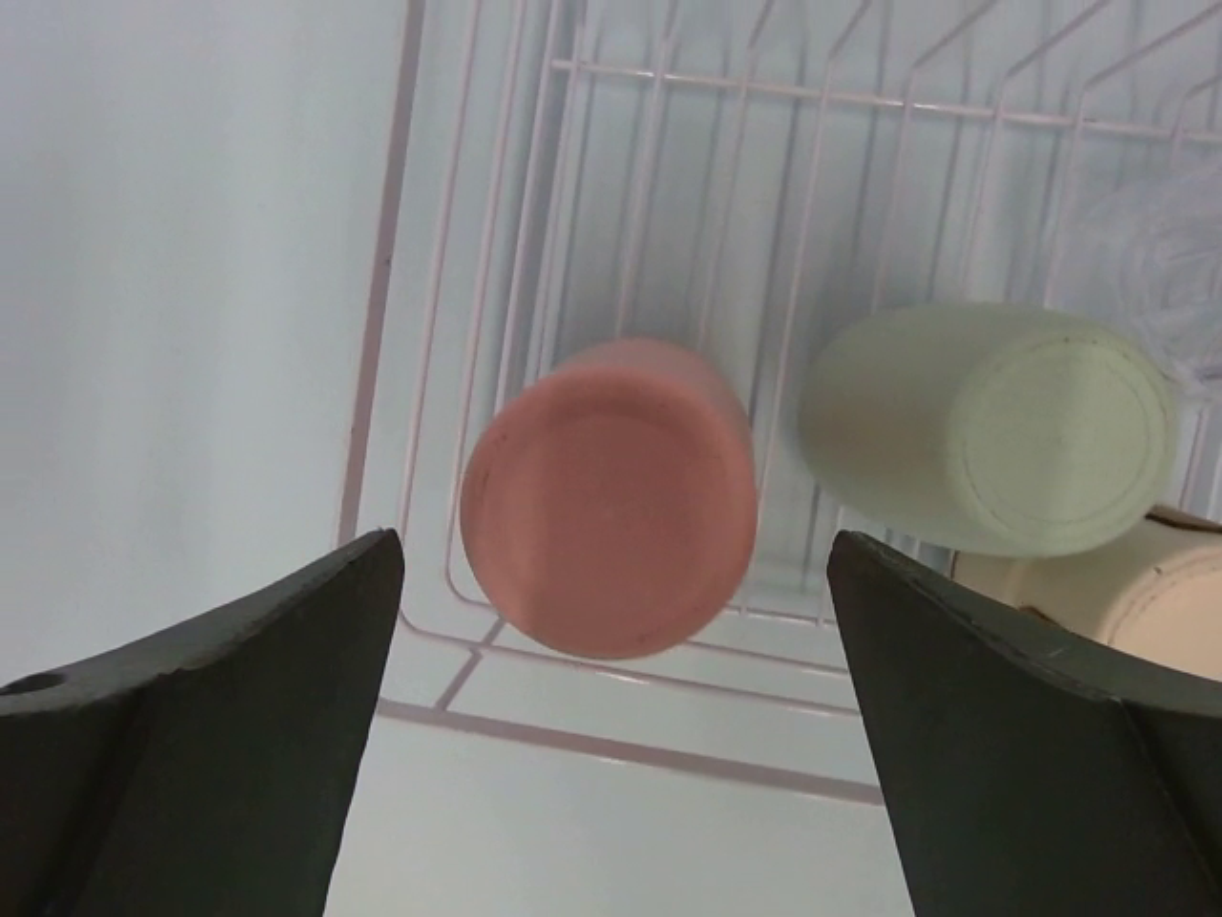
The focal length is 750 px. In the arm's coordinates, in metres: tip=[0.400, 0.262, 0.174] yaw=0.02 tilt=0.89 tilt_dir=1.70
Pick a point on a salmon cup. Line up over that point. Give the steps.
Salmon cup: at (608, 497)
Where the gripper would land: (613, 547)
Gap right in the image ~ -0.002 m
Gap up in the image ~ 0.010 m
Image right, in the arm's axes = (cos(yaw), sin(yaw)) = (cos(0.02), sin(0.02)) = (1.000, 0.020)
Image up, in the arm's axes = (-sin(yaw), cos(yaw)) = (-0.020, 1.000)
Move = gap right * image right + gap up * image up = -0.002 * (1.000, 0.020) + 0.010 * (-0.020, 1.000) = (-0.002, 0.010) m
Goal = tip + move = (0.400, 0.262) + (-0.002, 0.010) = (0.398, 0.272) m
Distance to move = sqrt((-0.002)**2 + 0.010**2) = 0.010 m
Lined up already (within 0.02 m)? 0.010 < 0.02, so yes
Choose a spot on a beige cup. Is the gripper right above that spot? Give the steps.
Beige cup: at (1127, 593)
Where the gripper would land: (613, 547)
Gap right in the image ~ 0.123 m
Gap up in the image ~ -0.017 m
Image right, in the arm's axes = (cos(yaw), sin(yaw)) = (cos(0.02), sin(0.02)) = (1.000, 0.020)
Image up, in the arm's axes = (-sin(yaw), cos(yaw)) = (-0.020, 1.000)
Move = gap right * image right + gap up * image up = 0.123 * (1.000, 0.020) + (-0.017) * (-0.020, 1.000) = (0.123, -0.015) m
Goal = tip + move = (0.400, 0.262) + (0.123, -0.015) = (0.523, 0.247) m
Distance to move = sqrt(0.123**2 + (-0.015)**2) = 0.124 m
Lined up (within 0.02 m)? 0.124 >= 0.02, so no
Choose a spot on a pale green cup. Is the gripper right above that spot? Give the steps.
Pale green cup: at (984, 430)
Where the gripper would land: (613, 547)
Gap right in the image ~ 0.078 m
Gap up in the image ~ 0.023 m
Image right, in the arm's axes = (cos(yaw), sin(yaw)) = (cos(0.02), sin(0.02)) = (1.000, 0.020)
Image up, in the arm's axes = (-sin(yaw), cos(yaw)) = (-0.020, 1.000)
Move = gap right * image right + gap up * image up = 0.078 * (1.000, 0.020) + 0.023 * (-0.020, 1.000) = (0.078, 0.025) m
Goal = tip + move = (0.400, 0.262) + (0.078, 0.025) = (0.478, 0.287) m
Distance to move = sqrt(0.078**2 + 0.025**2) = 0.082 m
Lined up (within 0.02 m)? 0.082 >= 0.02, so no
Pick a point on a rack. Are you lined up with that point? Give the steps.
Rack: at (501, 230)
Where the gripper would land: (613, 547)
Gap right in the image ~ -0.067 m
Gap up in the image ~ 0.110 m
Image right, in the arm's axes = (cos(yaw), sin(yaw)) = (cos(0.02), sin(0.02)) = (1.000, 0.020)
Image up, in the arm's axes = (-sin(yaw), cos(yaw)) = (-0.020, 1.000)
Move = gap right * image right + gap up * image up = -0.067 * (1.000, 0.020) + 0.110 * (-0.020, 1.000) = (-0.069, 0.109) m
Goal = tip + move = (0.400, 0.262) + (-0.069, 0.109) = (0.331, 0.371) m
Distance to move = sqrt((-0.069)**2 + 0.109**2) = 0.129 m
Lined up (within 0.02 m)? 0.129 >= 0.02, so no
